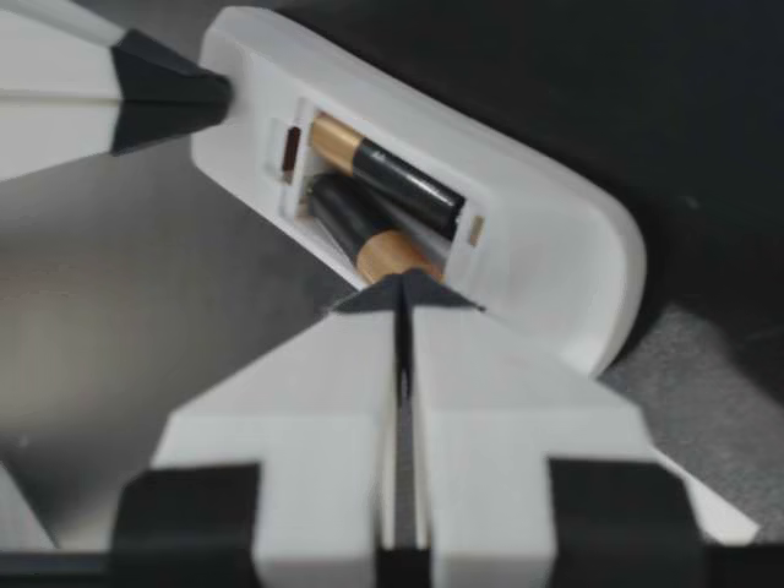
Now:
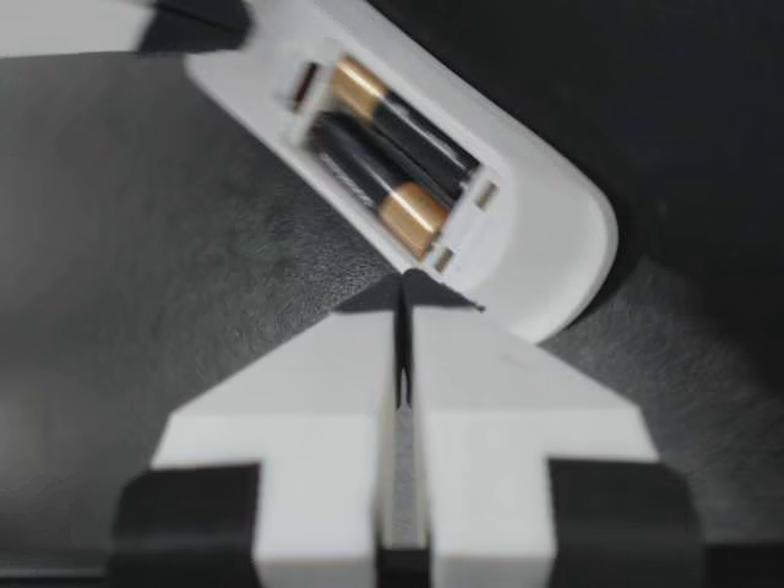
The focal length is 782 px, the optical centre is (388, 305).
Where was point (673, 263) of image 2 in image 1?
[715, 265]
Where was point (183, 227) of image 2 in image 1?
[238, 314]
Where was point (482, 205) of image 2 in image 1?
[473, 242]
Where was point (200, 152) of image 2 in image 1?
[238, 237]
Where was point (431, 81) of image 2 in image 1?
[403, 118]
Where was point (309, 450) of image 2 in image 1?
moved
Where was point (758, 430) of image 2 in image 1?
out of view
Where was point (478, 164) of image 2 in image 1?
[463, 199]
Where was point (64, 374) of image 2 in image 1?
hidden
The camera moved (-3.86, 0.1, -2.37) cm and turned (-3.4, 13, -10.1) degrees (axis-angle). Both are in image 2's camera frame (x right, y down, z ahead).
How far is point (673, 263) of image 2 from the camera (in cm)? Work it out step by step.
In image 1: (715, 265)
Lens distortion: small
Corrected for the turn = (715, 265) rotated by (3.4, -13, 10.1) degrees = (529, 262)
Disparity in x = 529 − 673 = -144 px
Pixels from centre = 529 − 388 = 141 px
Depth = (focal length × move right − pixels from centre × move ahead) ÷ disparity = (782 × (-3.86) − 141 × (-2.37)) ÷ (-144) = (-3018.52 − (-334.17)) ÷ (-144) = -2684.35 ÷ (-144) = 18.6 cm
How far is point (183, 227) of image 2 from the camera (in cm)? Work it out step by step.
In image 1: (238, 314)
Lens distortion: small
Corrected for the turn = (238, 314) rotated by (3.4, -13, 10.1) degrees = (48, 222)
Disparity in x = 48 − 183 = -135 px
Pixels from centre = 48 − 388 = -340 px
Depth = (focal length × move right − pixels from centre × move ahead) ÷ disparity = (782 × (-3.86) − (-340) × (-2.37)) ÷ (-135) = (-3018.52 − 805.8) ÷ (-135) = -3824.32 ÷ (-135) = 28.3 cm
